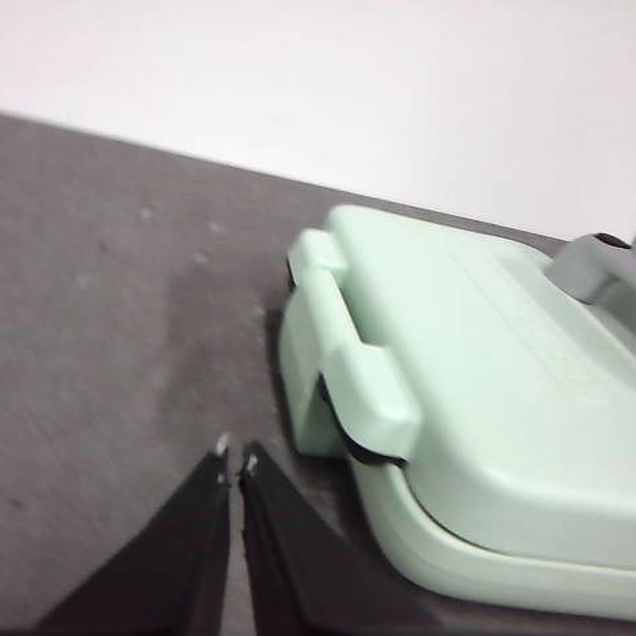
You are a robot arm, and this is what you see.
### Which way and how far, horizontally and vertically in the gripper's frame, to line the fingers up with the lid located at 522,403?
Right: 0.114 metres; down: 0.046 metres.

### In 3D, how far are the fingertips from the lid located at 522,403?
0.165 metres.

